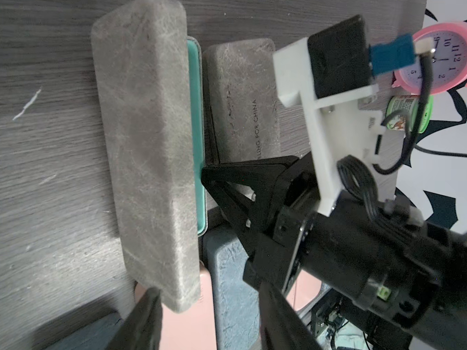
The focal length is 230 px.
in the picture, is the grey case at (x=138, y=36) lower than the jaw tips No
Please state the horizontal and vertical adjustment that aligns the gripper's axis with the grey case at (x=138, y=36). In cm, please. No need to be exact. 3 centimetres left and 9 centimetres up
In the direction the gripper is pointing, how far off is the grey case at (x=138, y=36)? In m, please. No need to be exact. About 0.07 metres
